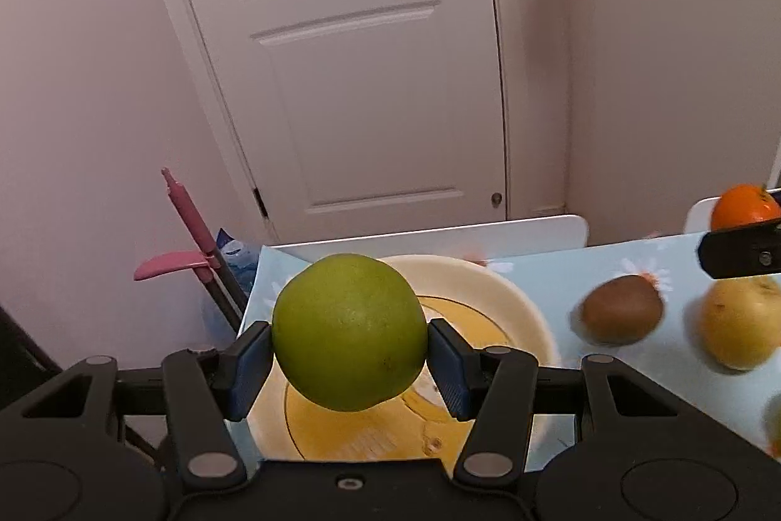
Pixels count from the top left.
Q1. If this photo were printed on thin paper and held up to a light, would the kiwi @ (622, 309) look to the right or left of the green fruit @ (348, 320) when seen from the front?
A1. Right.

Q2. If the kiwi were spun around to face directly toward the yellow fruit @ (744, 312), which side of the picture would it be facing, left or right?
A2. Right.

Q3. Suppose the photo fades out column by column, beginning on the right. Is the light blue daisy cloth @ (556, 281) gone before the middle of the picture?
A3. Yes.

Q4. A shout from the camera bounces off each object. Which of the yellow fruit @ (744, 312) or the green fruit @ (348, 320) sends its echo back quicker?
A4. The green fruit.

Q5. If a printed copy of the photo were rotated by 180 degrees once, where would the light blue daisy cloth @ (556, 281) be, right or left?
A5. Left.

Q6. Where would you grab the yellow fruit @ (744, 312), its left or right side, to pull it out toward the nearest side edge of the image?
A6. Right.

